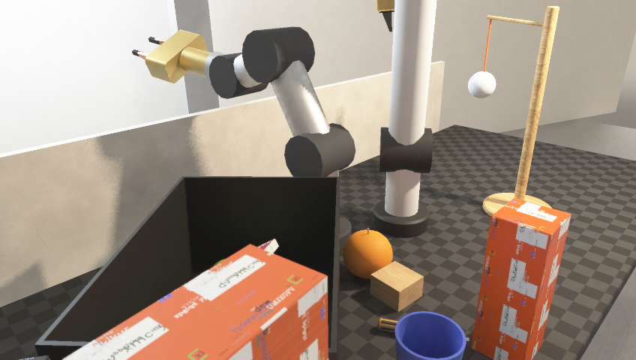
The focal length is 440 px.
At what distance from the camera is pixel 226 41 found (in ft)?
8.977

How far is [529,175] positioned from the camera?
1145mm

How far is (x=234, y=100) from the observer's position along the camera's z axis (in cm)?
288.4

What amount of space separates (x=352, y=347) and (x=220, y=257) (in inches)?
11.79

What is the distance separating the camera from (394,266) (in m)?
0.711

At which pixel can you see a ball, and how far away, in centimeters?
(481, 85), 93.2 centimeters

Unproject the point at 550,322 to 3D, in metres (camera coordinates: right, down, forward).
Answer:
(0.337, 0.206, 0.639)

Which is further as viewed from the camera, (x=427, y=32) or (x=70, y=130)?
(x=70, y=130)

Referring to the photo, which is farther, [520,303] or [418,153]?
[418,153]

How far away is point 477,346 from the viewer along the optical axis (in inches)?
23.11

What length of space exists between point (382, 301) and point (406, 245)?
0.178m

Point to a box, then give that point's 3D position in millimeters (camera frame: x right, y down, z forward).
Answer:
(518,279), at (235, 116, 516)

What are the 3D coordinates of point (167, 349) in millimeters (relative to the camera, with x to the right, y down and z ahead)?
(-63, 71, 184)

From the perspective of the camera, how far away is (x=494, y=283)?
0.540 meters

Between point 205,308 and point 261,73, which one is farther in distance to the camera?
point 261,73

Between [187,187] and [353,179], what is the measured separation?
51.1 centimetres

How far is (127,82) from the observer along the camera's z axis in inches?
101.74

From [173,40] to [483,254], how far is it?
0.800m

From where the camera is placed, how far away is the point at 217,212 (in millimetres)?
747

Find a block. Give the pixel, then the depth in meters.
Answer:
(396,286), 0.663 meters
